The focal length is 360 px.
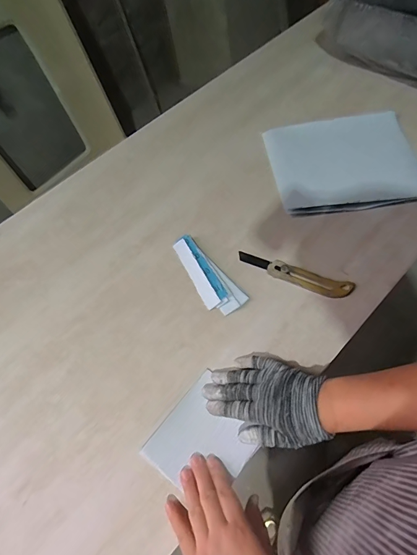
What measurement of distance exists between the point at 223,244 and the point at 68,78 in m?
1.191

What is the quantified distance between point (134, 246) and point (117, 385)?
231 millimetres

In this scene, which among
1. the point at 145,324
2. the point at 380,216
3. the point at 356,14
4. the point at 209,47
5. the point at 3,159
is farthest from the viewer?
the point at 209,47

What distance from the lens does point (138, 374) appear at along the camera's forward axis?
0.515 m

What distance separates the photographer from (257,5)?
1.508 m

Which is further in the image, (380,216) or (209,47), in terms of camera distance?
(209,47)

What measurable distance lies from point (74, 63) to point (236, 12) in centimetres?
70.6

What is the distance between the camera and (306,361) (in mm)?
511

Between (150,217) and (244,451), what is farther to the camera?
(150,217)

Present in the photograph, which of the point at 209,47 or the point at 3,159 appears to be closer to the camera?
the point at 3,159

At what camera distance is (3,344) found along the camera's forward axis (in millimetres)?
551

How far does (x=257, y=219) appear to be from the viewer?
0.627 metres

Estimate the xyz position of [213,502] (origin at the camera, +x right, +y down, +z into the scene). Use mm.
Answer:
(6, 261, 412)

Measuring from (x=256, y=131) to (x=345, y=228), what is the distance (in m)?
0.269

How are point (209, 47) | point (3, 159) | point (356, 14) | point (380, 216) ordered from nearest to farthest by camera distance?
point (380, 216), point (356, 14), point (3, 159), point (209, 47)

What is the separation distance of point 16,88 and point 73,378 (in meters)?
1.310

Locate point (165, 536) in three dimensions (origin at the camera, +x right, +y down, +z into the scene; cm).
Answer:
(-5.1, 30.7, 42.2)

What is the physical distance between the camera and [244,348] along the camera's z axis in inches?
20.76

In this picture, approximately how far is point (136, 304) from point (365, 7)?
27.10 inches

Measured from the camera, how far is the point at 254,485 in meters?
1.134

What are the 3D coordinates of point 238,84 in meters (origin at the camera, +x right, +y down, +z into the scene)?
(0.066, -0.425, 0.782)

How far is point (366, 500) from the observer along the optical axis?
13.91 inches

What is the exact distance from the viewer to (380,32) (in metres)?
0.682
